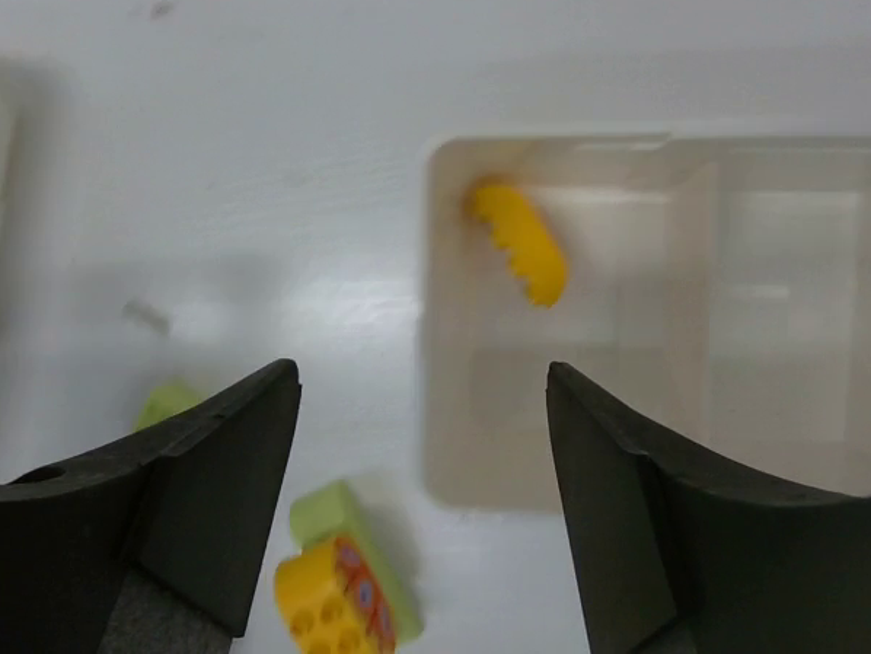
Input: What side-to-side motion aligns the claw with the yellow brick in inches? Digits only. Use signs: + is right.
Output: 1.6
Input: How far away along the pointing direction is the yellow brick from the gripper fingertips in inches? Digits only.
Output: 4.1
